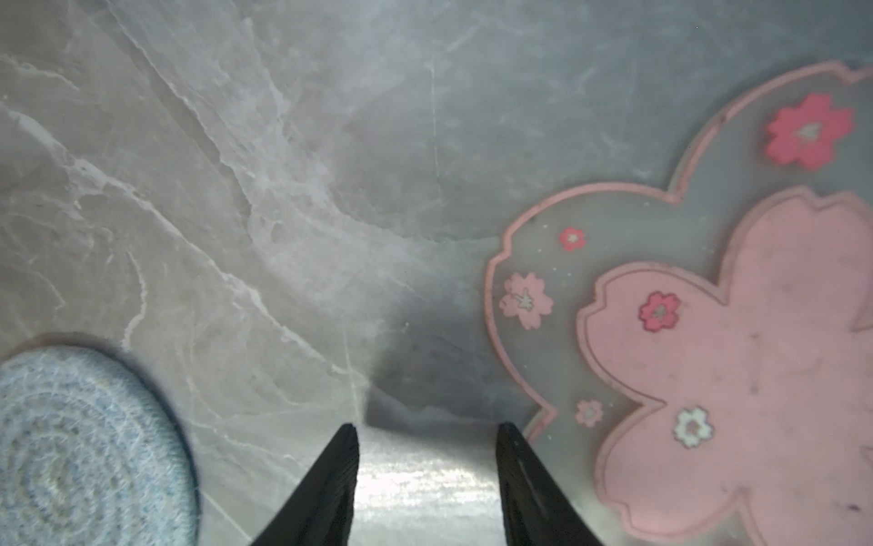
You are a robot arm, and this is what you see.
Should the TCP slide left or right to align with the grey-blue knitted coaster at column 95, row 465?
left
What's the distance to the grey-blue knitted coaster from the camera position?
about 11.6 cm
